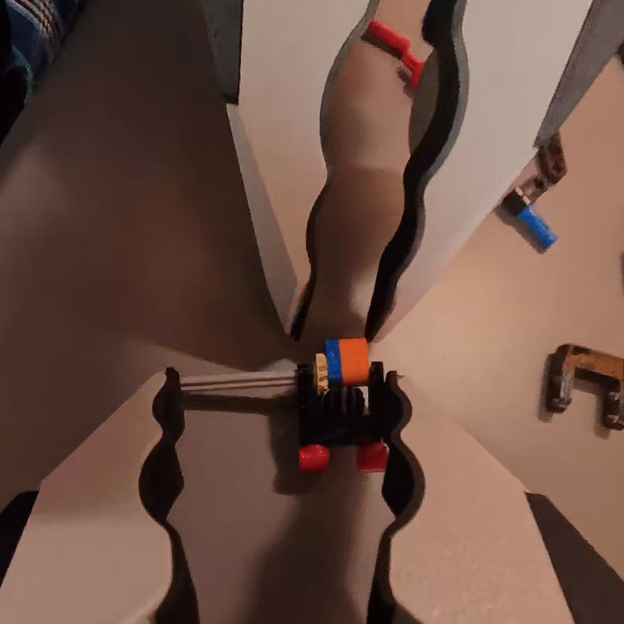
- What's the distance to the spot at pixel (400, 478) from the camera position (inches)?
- 3.9 inches.
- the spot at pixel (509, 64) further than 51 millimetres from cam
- Yep.
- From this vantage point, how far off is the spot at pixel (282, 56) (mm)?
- 121 millimetres.
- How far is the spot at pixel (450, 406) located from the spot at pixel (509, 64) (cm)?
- 9.1 centimetres.
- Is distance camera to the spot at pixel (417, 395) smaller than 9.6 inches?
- Yep.
